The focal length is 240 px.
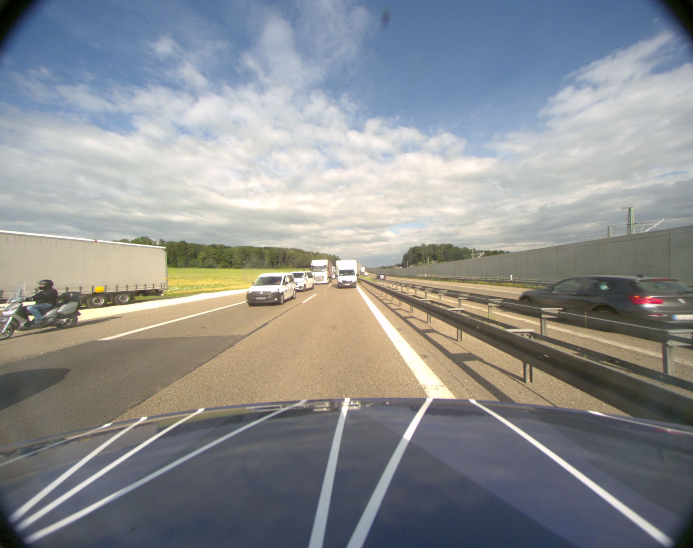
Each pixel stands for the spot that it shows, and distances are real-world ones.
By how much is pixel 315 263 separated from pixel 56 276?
27.3 metres

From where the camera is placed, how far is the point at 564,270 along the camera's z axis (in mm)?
28071

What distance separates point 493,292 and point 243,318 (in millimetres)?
19701

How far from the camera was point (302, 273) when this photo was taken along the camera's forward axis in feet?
77.5

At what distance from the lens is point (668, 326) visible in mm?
4853

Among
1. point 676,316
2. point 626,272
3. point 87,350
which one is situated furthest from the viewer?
point 626,272

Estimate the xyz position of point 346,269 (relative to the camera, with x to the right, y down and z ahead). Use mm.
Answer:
(-134, -850, 26593)

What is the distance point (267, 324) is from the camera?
8532 mm

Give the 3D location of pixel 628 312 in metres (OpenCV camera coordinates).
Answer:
(6.36, 0.82, 5.52)

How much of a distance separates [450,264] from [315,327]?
54.5m

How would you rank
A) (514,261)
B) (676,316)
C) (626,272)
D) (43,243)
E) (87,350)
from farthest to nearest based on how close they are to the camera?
(514,261) → (626,272) → (43,243) → (87,350) → (676,316)

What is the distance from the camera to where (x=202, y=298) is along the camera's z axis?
20.1 metres

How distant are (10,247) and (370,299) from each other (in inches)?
701

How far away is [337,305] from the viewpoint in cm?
1277

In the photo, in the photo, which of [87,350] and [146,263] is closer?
[87,350]

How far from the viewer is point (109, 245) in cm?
1499

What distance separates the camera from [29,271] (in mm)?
11819

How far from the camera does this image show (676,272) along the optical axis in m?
18.5

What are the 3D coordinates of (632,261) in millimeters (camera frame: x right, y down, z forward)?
(24989, -1374, 21324)

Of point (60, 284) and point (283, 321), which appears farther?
point (60, 284)

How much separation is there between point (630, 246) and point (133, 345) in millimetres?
34388

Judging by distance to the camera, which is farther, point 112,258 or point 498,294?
point 498,294

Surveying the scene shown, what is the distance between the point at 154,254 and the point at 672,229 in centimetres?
3893
